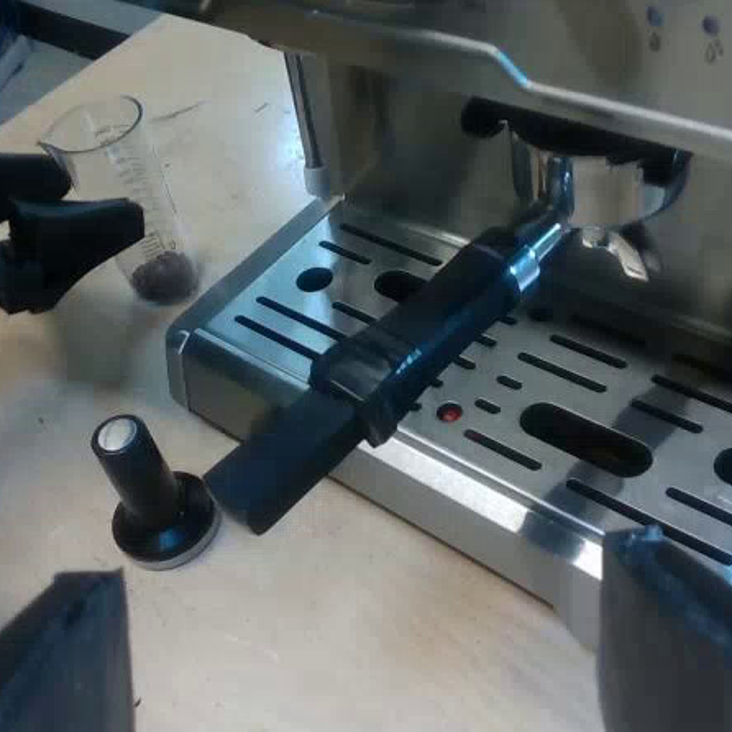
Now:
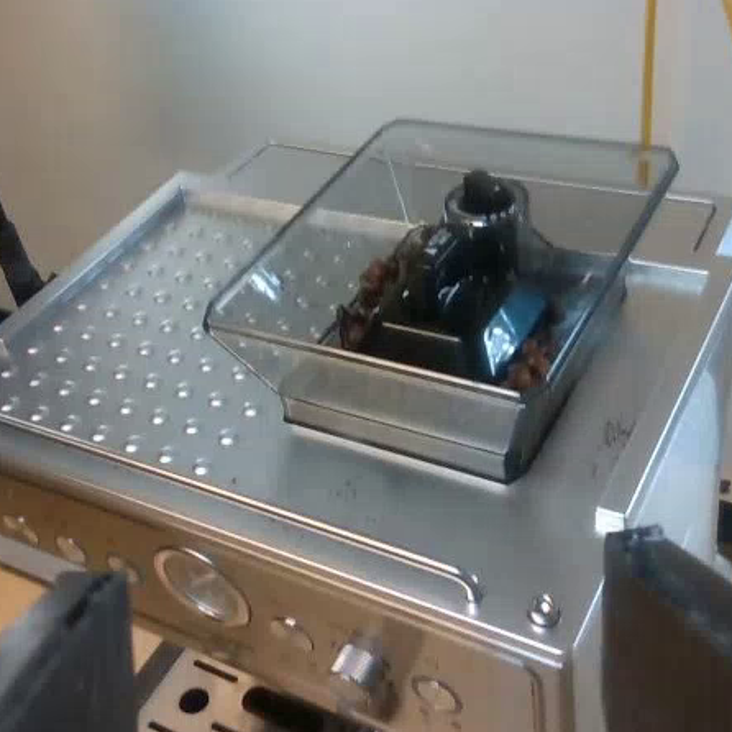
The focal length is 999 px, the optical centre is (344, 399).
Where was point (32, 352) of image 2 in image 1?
out of view
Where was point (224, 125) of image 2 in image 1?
out of view
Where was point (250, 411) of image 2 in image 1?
out of view
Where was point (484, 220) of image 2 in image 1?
out of view
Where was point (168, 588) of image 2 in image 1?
out of view
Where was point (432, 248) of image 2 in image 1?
out of view
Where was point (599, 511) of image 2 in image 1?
out of view
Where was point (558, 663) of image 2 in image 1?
out of view
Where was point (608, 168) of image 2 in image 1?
out of view
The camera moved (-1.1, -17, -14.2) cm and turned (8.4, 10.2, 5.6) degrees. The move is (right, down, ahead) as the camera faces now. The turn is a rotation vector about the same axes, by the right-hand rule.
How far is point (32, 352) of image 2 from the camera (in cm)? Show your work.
Match in image 1: out of view, so can't triangulate
Depth ≈ 47.2 cm
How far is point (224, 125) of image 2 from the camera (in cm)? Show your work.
Match in image 1: out of view, so can't triangulate
Depth ≈ 154.0 cm
